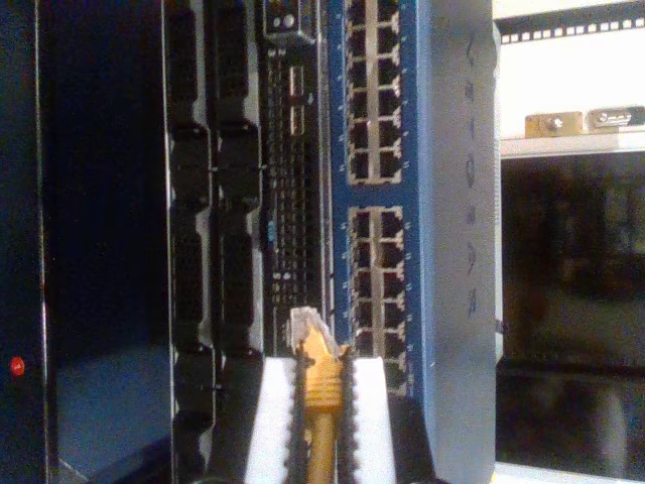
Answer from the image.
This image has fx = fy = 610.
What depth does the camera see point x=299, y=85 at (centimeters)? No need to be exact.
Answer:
29 centimeters
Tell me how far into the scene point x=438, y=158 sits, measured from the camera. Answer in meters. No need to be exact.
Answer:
0.30 meters
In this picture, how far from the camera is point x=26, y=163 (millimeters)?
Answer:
353 millimeters
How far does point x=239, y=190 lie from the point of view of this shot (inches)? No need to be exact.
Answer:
12 inches
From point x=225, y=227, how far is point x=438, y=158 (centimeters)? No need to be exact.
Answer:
11 centimeters
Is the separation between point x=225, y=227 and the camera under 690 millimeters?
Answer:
yes
